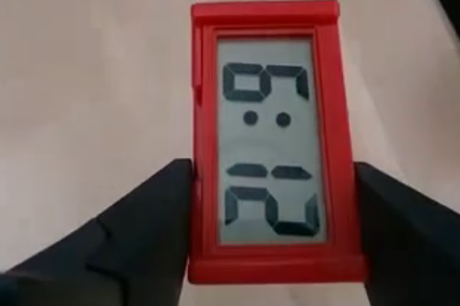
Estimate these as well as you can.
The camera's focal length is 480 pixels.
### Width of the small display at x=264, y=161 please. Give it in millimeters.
34

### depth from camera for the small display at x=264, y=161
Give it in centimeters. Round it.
11

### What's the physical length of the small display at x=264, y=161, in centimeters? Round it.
6

